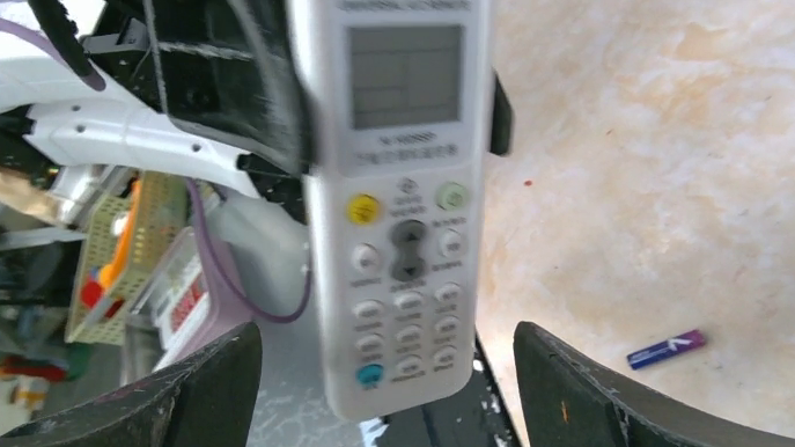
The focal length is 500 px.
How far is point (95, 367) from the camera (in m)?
2.797
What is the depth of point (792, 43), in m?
0.308
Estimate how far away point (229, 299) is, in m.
0.590
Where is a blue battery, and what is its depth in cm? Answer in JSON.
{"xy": [689, 341], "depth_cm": 28.4}
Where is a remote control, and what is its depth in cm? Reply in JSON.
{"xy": [389, 38], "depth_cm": 11.3}
